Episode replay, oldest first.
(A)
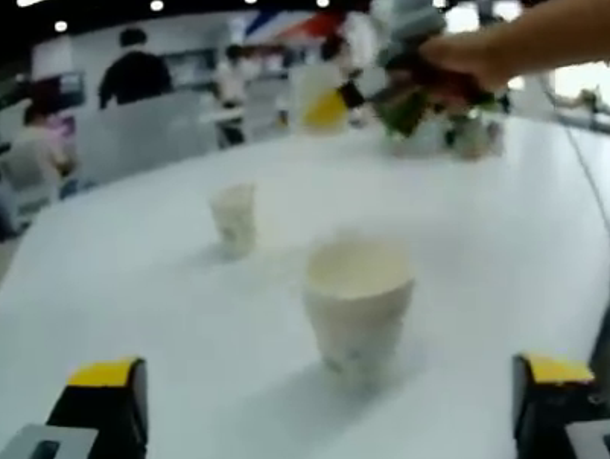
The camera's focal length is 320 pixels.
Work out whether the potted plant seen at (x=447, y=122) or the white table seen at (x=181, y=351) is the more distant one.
Farther: the potted plant
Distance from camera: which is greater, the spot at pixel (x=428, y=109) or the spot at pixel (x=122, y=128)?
The spot at pixel (x=122, y=128) is the more distant one.
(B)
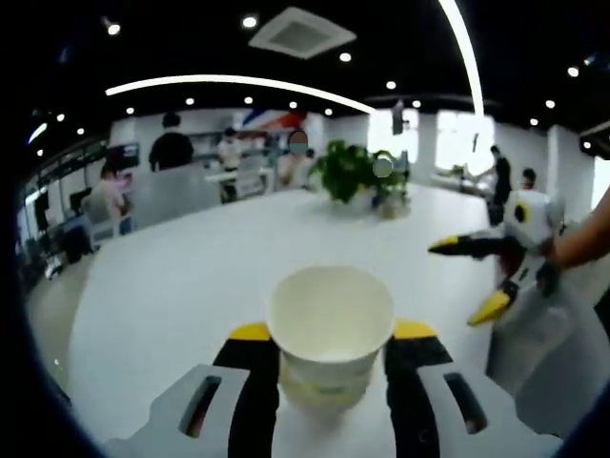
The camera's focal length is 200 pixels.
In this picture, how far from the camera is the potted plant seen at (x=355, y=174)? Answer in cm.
Its depth is about 71.6 centimetres.
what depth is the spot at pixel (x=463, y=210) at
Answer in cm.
Approximately 100.2 centimetres.
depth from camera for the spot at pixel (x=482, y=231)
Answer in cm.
The spot at pixel (x=482, y=231) sits about 23.3 centimetres away.
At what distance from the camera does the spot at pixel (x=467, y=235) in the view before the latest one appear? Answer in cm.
Approximately 42.1 centimetres.
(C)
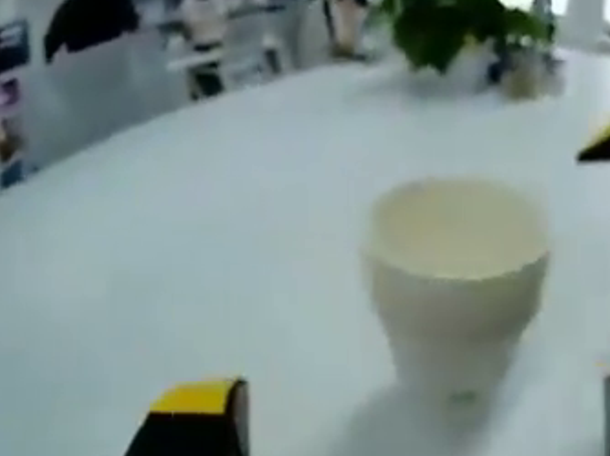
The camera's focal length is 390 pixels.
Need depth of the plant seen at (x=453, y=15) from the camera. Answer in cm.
That's 62.0 centimetres.
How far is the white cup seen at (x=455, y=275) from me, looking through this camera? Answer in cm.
Looks like 11.9 centimetres.
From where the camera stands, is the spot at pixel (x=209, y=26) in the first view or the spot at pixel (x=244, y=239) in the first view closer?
It's the spot at pixel (x=244, y=239) in the first view.
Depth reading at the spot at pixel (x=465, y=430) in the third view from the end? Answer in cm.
Close to 17.5 centimetres.
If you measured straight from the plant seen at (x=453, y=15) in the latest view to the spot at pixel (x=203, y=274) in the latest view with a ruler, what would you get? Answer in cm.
Close to 63.6 centimetres.
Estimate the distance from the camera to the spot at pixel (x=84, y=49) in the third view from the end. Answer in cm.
The spot at pixel (x=84, y=49) in the third view from the end sits about 340.4 centimetres away.
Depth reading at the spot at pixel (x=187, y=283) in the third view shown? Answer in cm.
The camera is 33.5 centimetres from the spot at pixel (x=187, y=283) in the third view shown.
